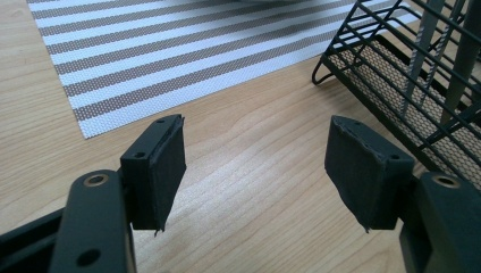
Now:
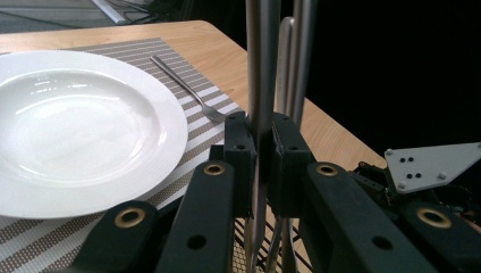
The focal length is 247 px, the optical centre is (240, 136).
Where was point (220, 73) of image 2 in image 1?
out of view
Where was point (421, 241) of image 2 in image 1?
on the gripper
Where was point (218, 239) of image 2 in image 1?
on the gripper
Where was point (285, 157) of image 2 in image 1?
on the gripper
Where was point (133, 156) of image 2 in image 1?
out of view
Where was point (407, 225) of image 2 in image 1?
on the gripper
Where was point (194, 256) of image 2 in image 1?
on the gripper
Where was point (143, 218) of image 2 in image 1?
on the gripper
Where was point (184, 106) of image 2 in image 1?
out of view
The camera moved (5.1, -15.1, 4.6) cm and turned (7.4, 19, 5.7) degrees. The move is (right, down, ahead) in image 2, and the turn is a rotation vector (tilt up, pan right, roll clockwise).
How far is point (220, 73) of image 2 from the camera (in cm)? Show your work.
In image 1: out of view, so can't triangulate
Depth by eye: about 45.6 cm
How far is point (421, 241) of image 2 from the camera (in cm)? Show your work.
In image 1: it moves with the camera, so can't triangulate
Depth by eye: about 5.4 cm
